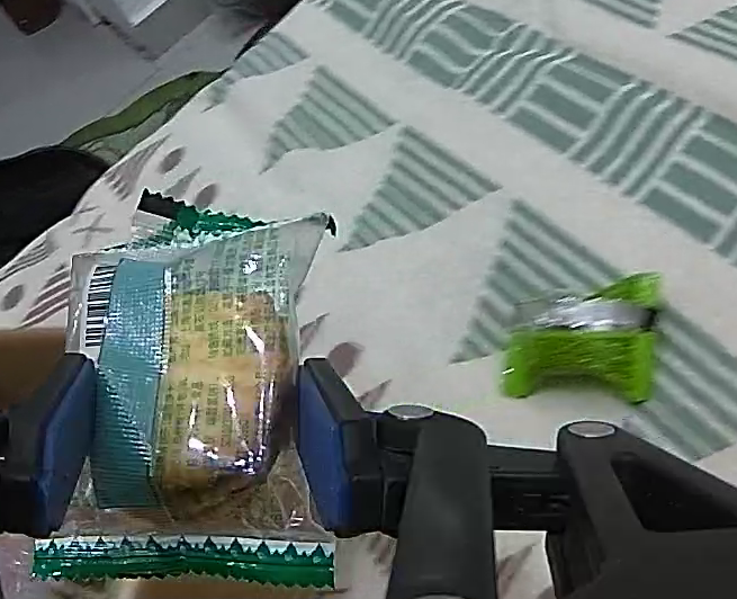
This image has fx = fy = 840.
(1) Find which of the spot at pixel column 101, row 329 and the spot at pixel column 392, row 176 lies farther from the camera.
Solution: the spot at pixel column 392, row 176
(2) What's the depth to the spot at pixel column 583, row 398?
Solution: approximately 29.6 cm
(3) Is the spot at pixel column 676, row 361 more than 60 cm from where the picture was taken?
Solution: no
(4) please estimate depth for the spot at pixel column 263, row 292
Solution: approximately 13.9 cm
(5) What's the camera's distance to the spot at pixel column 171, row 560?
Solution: approximately 12.9 cm
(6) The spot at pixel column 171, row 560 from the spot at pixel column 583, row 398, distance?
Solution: approximately 19.9 cm
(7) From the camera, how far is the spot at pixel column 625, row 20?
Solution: approximately 38.4 cm
